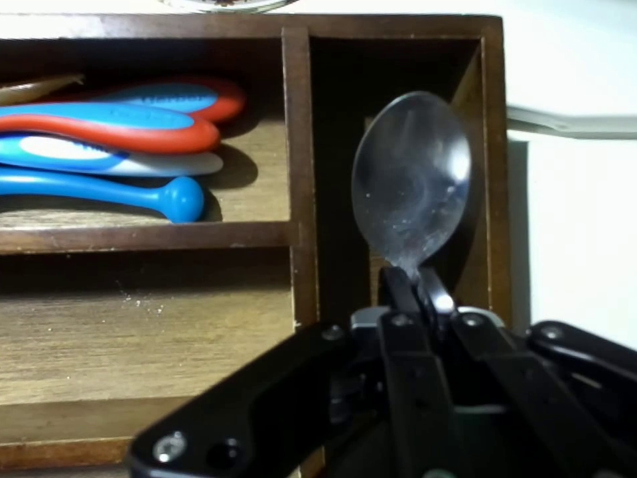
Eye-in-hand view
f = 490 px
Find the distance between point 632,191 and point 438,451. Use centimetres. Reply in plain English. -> Between point 632,191 and point 438,451, the distance is 20.8 centimetres.
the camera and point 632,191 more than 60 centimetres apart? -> nope
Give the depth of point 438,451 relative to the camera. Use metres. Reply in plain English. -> Measured from the camera, point 438,451 is 0.074 metres away.
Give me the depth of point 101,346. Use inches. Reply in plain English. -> The estimated depth of point 101,346 from the camera is 8.0 inches.
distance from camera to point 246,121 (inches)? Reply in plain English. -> Point 246,121 has a depth from the camera of 8.2 inches.
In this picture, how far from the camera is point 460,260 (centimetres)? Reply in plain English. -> Seen from the camera, point 460,260 lies at a depth of 19.4 centimetres.
